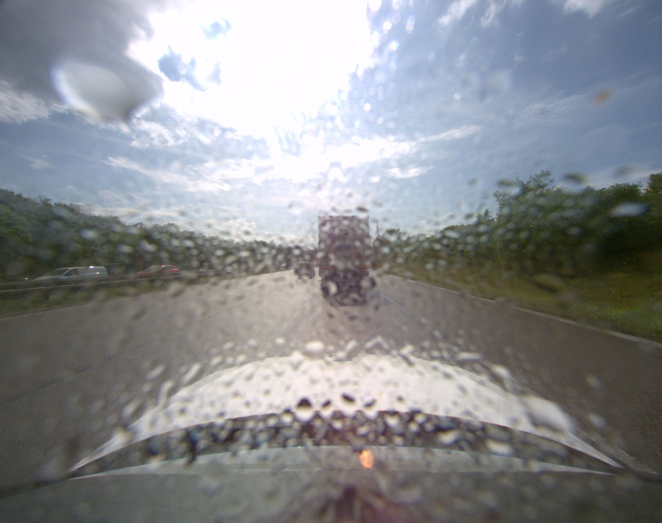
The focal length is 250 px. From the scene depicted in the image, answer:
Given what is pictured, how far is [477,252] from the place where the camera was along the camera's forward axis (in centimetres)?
2438

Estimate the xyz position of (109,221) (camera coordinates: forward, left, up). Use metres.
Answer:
(73.19, 66.94, 11.33)

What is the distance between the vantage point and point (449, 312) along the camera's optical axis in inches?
285

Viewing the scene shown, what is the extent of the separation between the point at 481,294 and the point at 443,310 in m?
4.30

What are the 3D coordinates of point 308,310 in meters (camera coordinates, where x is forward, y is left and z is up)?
(7.71, 0.86, -1.56)

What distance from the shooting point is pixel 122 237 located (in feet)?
154

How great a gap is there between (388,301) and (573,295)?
381 inches

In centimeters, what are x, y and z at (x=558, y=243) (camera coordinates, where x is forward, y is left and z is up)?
(1451, -1305, 94)

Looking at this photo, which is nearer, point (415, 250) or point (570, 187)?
point (570, 187)

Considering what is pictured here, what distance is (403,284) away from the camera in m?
15.8

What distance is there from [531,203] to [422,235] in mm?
29380

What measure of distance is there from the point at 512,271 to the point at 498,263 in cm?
329

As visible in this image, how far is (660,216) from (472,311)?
12803 mm

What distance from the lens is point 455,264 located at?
28.8m

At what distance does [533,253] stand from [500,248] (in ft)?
7.70

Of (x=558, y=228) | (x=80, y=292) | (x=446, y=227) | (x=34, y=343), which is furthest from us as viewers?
(x=446, y=227)

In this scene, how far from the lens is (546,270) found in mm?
15604

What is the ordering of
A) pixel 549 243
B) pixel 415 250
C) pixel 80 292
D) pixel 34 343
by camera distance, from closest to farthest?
pixel 34 343 → pixel 80 292 → pixel 549 243 → pixel 415 250

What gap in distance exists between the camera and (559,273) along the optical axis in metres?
14.4

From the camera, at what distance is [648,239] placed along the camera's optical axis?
12499 millimetres

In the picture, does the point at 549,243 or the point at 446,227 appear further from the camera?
the point at 446,227

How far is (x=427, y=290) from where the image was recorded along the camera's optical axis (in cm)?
1279

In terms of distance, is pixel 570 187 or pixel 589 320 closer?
pixel 589 320
